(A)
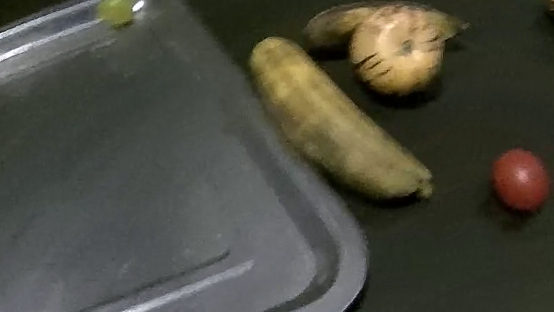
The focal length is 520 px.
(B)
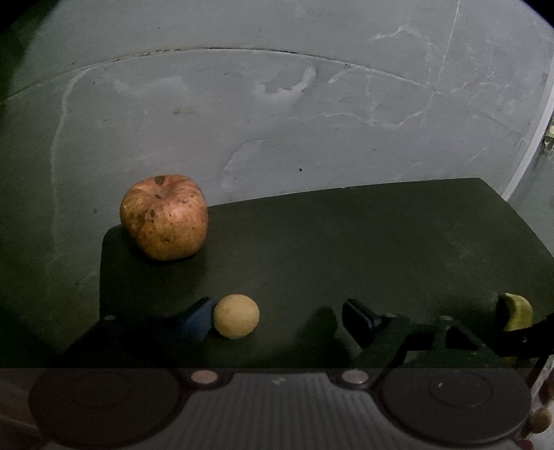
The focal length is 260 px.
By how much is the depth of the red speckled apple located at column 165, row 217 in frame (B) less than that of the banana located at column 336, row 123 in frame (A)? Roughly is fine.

11 cm

